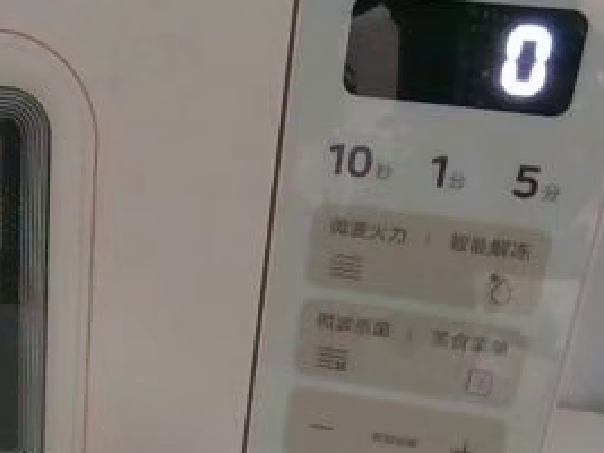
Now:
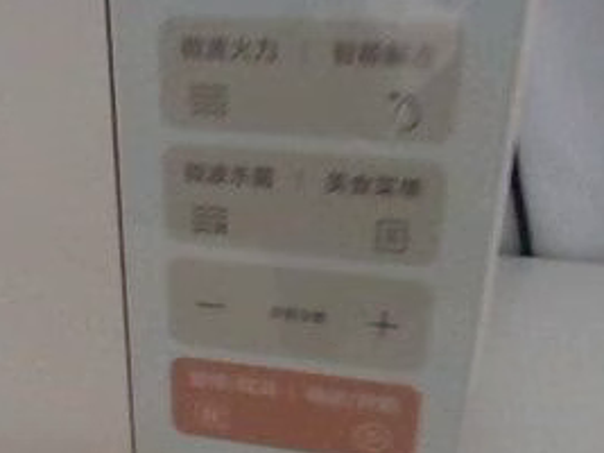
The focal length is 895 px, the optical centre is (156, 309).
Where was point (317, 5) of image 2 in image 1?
[443, 206]
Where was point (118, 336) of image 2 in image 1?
[235, 447]
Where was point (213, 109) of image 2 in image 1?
[349, 274]
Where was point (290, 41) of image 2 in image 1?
[418, 230]
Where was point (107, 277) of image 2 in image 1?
[235, 398]
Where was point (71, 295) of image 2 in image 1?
[200, 411]
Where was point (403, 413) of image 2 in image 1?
out of view
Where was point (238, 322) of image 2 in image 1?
[343, 443]
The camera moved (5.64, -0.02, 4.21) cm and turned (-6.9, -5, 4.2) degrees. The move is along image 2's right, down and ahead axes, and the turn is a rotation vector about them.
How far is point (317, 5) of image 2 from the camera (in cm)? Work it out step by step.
Same point in image 1: (443, 206)
Lens distortion: small
Without the rotation = (443, 206) rotated by (6.9, 5, -4.2) degrees = (527, 64)
Shift in x = 527 - 317 = 210 px
Pixels from centre = 527 - 156 = 371 px
Depth = (focal length × move right - pixels from centre × move ahead) / shift = (895 × 5.64 - 371 × 4.21) / 210 = (5047.8 - 1561.91) / 210 = 3485.89 / 210 = 16.6 cm
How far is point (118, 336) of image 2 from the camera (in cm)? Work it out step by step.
Same point in image 1: (235, 447)
Lens distortion: small
Without the rotation = (235, 447) rotated by (6.9, 5, -4.2) degrees = (319, 330)
Shift in x = 319 - 118 = 201 px
Pixels from centre = 319 - 156 = 163 px
Depth = (focal length × move right - pixels from centre × move ahead) / shift = (895 × 5.64 - 163 × 4.21) / 201 = (5047.8 - 686.23) / 201 = 4361.57 / 201 = 21.7 cm
